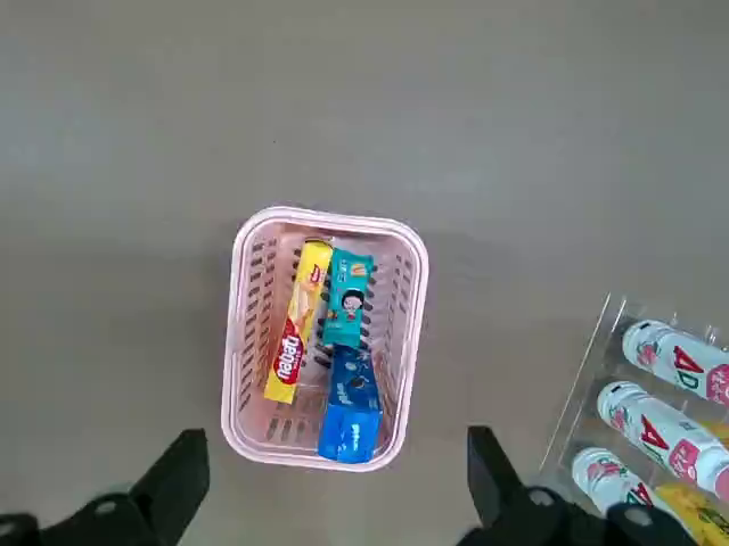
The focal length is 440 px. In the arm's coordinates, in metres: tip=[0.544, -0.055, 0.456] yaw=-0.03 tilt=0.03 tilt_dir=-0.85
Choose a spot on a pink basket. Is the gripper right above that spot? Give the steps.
Pink basket: at (267, 431)
Going straight down, the gripper lands at: (354, 273)
Offset right in the picture ≈ -0.104 m
Offset up in the picture ≈ -0.177 m
Picture right, in the arm's axes = (cos(yaw), sin(yaw)) = (cos(-0.03), sin(-0.03)) = (1.000, -0.030)
Picture up, in the arm's axes = (-sin(yaw), cos(yaw)) = (0.030, 1.000)
Move = offset right × picture right + offset up × picture up = -0.104 × (1.000, -0.030) + (-0.177) × (0.030, 1.000) = (-0.109, -0.174) m
Target = tip + move = (0.544, -0.055) + (-0.109, -0.174) = (0.435, -0.229) m
Distance to move = √((-0.109)² + (-0.174)²) = 0.205 m
Lined up (within 0.02 m)? 0.205 ≥ 0.02, so no
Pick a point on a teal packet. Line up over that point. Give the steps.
Teal packet: at (350, 267)
Going straight down, the gripper lands at: (354, 273)
Offset right in the picture ≈ -0.005 m
Offset up in the picture ≈ 0.008 m
Picture right, in the arm's axes = (cos(yaw), sin(yaw)) = (cos(-0.03), sin(-0.03)) = (1.000, -0.030)
Picture up, in the arm's axes = (-sin(yaw), cos(yaw)) = (0.030, 1.000)
Move = offset right × picture right + offset up × picture up = -0.005 × (1.000, -0.030) + 0.008 × (0.030, 1.000) = (-0.005, 0.008) m
Target = tip + move = (0.544, -0.055) + (-0.005, 0.008) = (0.539, -0.047) m
Distance to move = √((-0.005)² + 0.008²) = 0.009 m
Lined up before the move (within 0.02 m)? 0.009 < 0.02, so yes
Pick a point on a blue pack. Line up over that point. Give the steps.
Blue pack: at (347, 438)
Going straight down, the gripper lands at: (354, 273)
Offset right in the picture ≈ -0.006 m
Offset up in the picture ≈ -0.150 m
Picture right, in the arm's axes = (cos(yaw), sin(yaw)) = (cos(-0.03), sin(-0.03)) = (1.000, -0.030)
Picture up, in the arm's axes = (-sin(yaw), cos(yaw)) = (0.030, 1.000)
Move = offset right × picture right + offset up × picture up = -0.006 × (1.000, -0.030) + (-0.150) × (0.030, 1.000) = (-0.010, -0.150) m
Target = tip + move = (0.544, -0.055) + (-0.010, -0.150) = (0.534, -0.205) m
Distance to move = √((-0.010)² + (-0.150)²) = 0.150 m
Lined up before the move (within 0.02 m)? 0.150 ≥ 0.02, so no
